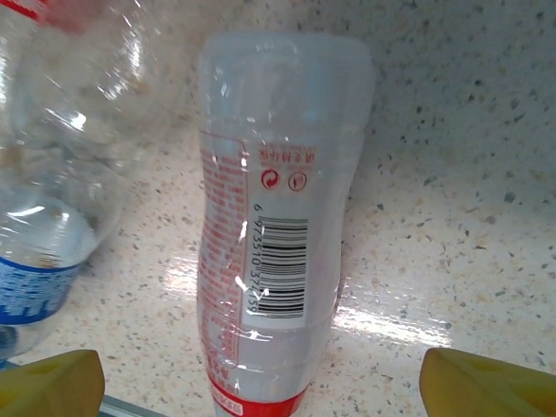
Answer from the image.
[request] Between the blue-labelled bottle at column 17, row 256 and the barcode-labelled bottle at column 268, row 246, which would max() with key set to pixel x return, the blue-labelled bottle at column 17, row 256 or the barcode-labelled bottle at column 268, row 246?
[reply] the barcode-labelled bottle
[request] If a right-to-left scan line sweeps across the photo, does it pass the gripper before or after the blue-labelled bottle at column 17, row 256?
[reply] before
